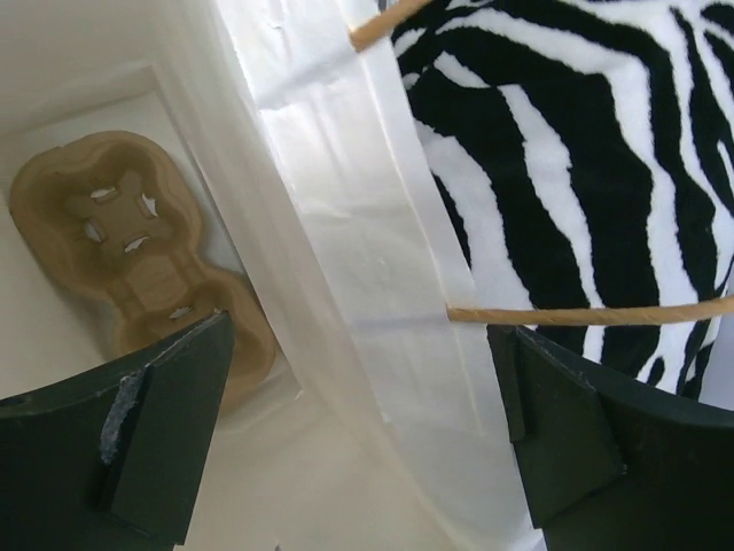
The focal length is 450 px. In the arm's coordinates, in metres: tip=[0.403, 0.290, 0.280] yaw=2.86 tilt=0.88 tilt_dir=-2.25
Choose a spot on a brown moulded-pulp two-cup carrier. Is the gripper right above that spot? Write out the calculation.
Brown moulded-pulp two-cup carrier: at (106, 211)
Spot straight below the gripper: (237, 271)
Offset right in the image ~ -0.100 m
Offset up in the image ~ 0.049 m
Image right, in the arm's axes = (cos(yaw), sin(yaw)) = (cos(2.86), sin(2.86)) = (-0.961, 0.278)
Image up, in the arm's axes = (-sin(yaw), cos(yaw)) = (-0.278, -0.961)
Move = offset right * image right + offset up * image up = -0.100 * (-0.961, 0.278) + 0.049 * (-0.278, -0.961) = (0.082, -0.075) m
Target = tip + move = (0.403, 0.290) + (0.082, -0.075) = (0.485, 0.215) m
Distance to move = sqrt(0.082**2 + (-0.075)**2) = 0.111 m
Lined up (within 0.02 m)? 0.111 >= 0.02, so no
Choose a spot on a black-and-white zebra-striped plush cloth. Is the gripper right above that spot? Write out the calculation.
Black-and-white zebra-striped plush cloth: at (575, 119)
Spot straight below the gripper: (237, 271)
Offset right in the image ~ 0.190 m
Offset up in the image ~ 0.109 m
Image right, in the arm's axes = (cos(yaw), sin(yaw)) = (cos(2.86), sin(2.86)) = (-0.961, 0.278)
Image up, in the arm's axes = (-sin(yaw), cos(yaw)) = (-0.278, -0.961)
Move = offset right * image right + offset up * image up = 0.190 * (-0.961, 0.278) + 0.109 * (-0.278, -0.961) = (-0.213, -0.052) m
Target = tip + move = (0.403, 0.290) + (-0.213, -0.052) = (0.190, 0.238) m
Distance to move = sqrt((-0.213)**2 + (-0.052)**2) = 0.219 m
Lined up (within 0.02 m)? 0.219 >= 0.02, so no
